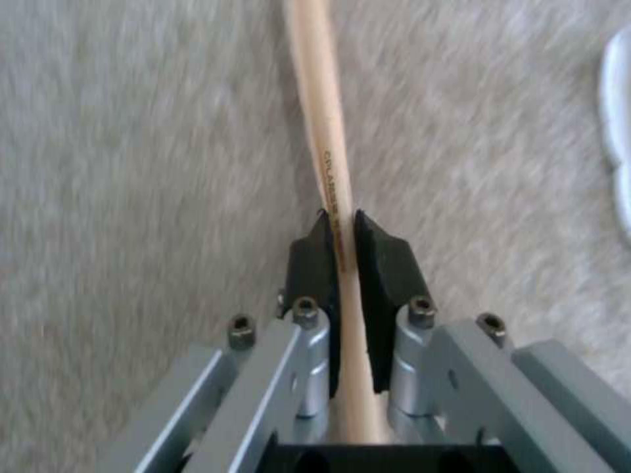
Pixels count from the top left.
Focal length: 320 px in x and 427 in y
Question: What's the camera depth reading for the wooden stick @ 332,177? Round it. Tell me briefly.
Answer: It's 0.13 m away.

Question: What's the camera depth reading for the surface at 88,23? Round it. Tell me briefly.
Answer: Depth: 0.13 m.

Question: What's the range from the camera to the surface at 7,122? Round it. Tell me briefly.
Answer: Maybe 0.12 m.

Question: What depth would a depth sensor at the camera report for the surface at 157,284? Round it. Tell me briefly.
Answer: Maybe 0.12 m.

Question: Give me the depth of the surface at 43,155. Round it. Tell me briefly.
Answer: It's roughly 0.12 m from the lens.

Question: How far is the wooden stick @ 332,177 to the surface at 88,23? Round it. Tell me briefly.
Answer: They're about 0.11 m apart.

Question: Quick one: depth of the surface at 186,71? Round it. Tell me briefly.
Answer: Its depth is about 0.13 m.

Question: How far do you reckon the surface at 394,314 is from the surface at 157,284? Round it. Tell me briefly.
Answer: They're about 0.09 m apart.

